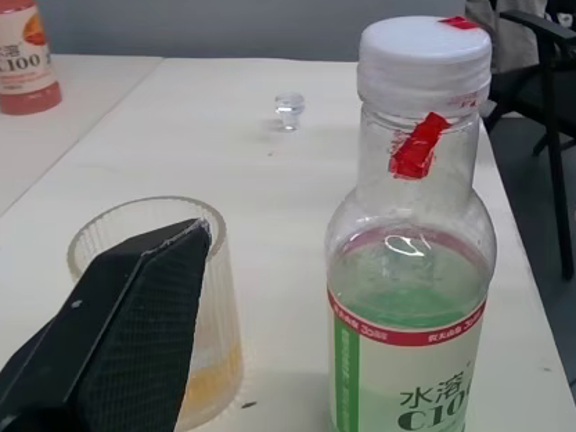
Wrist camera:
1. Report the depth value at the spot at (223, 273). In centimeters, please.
25.6 cm
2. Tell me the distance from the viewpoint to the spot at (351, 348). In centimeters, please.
20.3 cm
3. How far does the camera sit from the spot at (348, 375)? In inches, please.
8.3 in
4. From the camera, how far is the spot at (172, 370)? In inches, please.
3.3 in
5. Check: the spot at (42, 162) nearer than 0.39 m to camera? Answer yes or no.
No
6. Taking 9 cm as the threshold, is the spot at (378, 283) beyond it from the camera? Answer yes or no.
Yes
